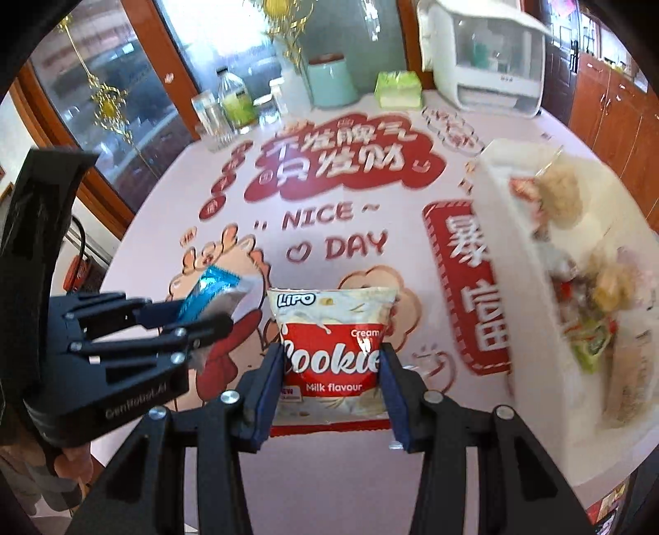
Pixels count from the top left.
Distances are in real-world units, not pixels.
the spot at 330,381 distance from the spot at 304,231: 0.228 m
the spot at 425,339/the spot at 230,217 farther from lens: the spot at 230,217
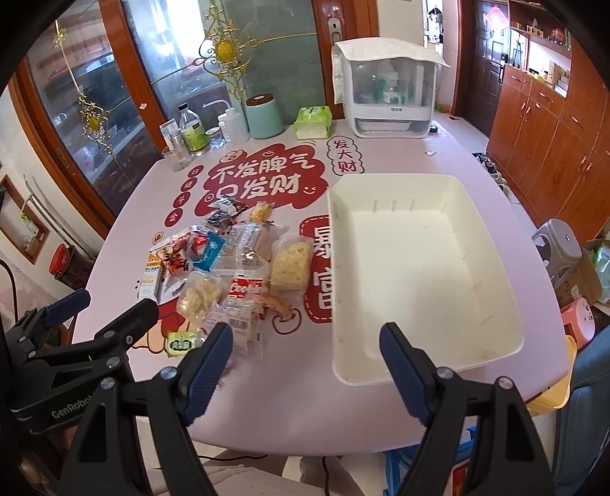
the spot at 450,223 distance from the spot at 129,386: 0.488 m
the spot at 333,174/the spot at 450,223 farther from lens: the spot at 333,174
